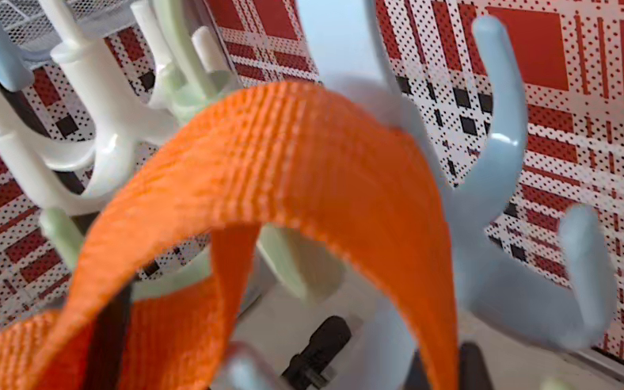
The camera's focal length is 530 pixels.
d(pixel (233,48), pixel (565,41)) (centimetres) ... 52.9
distance from pixel (462,24) to pixel (524,54) (centimetres) ... 6.4
depth reading for pixel (462,24) (centimetres) ... 44.7
depth diff pixel (622,360) - pixel (524,54) (centimetres) ... 15.4
distance pixel (422,379) to pixel (565,40) (centimetres) ... 37.6
